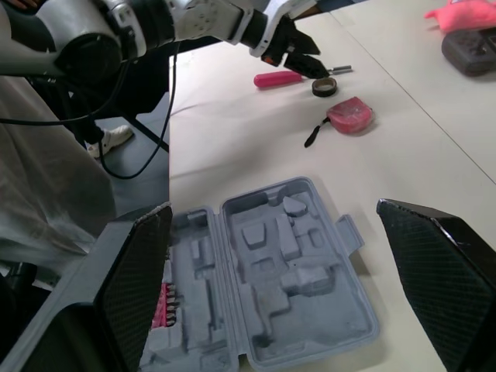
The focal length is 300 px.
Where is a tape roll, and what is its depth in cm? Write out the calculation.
Position in the image: (324, 87)
Opposite edges: (311, 87), (336, 87)
Size in pixels = 336 − 311 = 25 px
Physical size ≈ 4.1 cm
Depth = focal length × physical size / size in pixels = 300 × 4.1 / 25 = 49.2 cm
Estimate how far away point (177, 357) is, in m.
0.290
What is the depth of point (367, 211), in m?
0.357
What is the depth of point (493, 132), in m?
0.400
